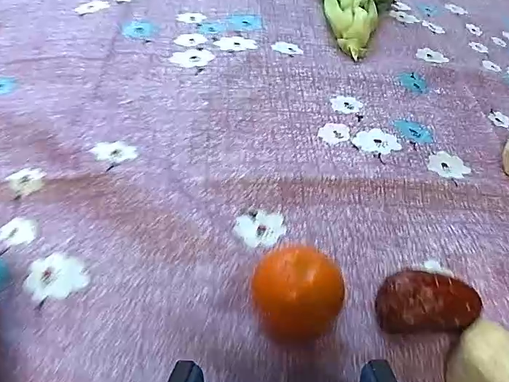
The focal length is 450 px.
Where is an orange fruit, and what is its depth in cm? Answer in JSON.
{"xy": [296, 283], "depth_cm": 15.6}
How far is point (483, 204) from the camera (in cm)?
22.6
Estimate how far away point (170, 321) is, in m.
0.167
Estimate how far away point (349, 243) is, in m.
0.198
